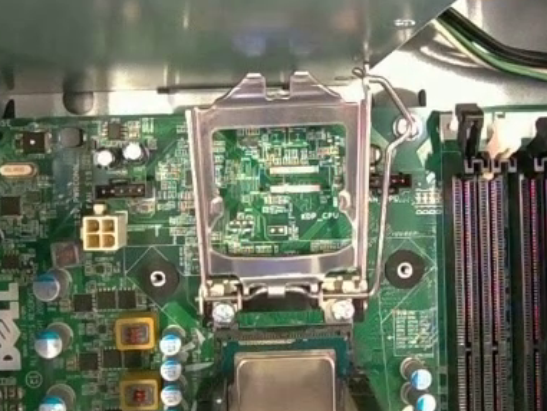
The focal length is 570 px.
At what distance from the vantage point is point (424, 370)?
0.172 metres

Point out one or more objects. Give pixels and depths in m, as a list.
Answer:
- cpu (286, 403): 0.165 m
- green printed motherboard (12, 256): 0.170 m
- bare steel load plate (283, 184): 0.174 m

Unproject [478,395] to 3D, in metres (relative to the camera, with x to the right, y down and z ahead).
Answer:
(0.062, 0.058, 0.177)

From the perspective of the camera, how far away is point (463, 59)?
184mm

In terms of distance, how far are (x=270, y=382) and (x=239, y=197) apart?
2.15 inches

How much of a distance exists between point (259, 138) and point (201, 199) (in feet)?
0.084

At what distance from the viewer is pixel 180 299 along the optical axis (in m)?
0.174

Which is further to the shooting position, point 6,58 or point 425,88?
point 425,88

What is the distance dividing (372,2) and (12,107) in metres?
0.130

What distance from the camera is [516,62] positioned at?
0.561ft

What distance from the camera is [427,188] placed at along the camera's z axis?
0.581 feet

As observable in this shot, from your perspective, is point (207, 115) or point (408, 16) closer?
point (408, 16)

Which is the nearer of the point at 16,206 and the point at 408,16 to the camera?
the point at 408,16

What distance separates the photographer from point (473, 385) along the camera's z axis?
17.6 centimetres

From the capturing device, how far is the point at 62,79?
0.153 m

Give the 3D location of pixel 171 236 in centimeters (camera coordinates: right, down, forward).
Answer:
(-3.1, 0.9, 17.3)

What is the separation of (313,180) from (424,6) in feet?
0.274

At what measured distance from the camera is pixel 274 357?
0.536 ft
